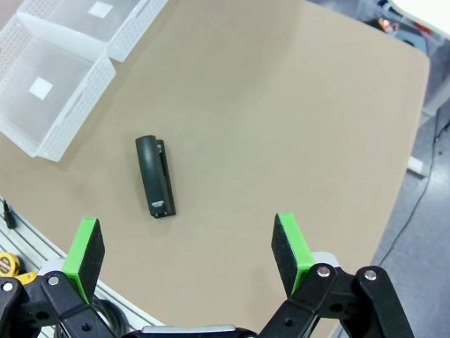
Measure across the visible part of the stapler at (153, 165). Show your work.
True size ≈ 11.8 cm
Opposite edges: (148, 135), (162, 217)
Size in the image = sqrt((162 - 148)^2 + (217 - 135)^2) = 83 px
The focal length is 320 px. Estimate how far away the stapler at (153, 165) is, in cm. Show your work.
Distance from the camera = focal length * true size / size in the image = 320 * 11.8 / 83 = 45.5 cm
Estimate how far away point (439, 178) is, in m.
1.14
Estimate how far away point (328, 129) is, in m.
0.45
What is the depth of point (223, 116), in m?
0.50
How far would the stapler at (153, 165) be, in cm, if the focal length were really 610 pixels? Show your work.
Distance from the camera = focal length * true size / size in the image = 610 * 11.8 / 83 = 86.7 cm
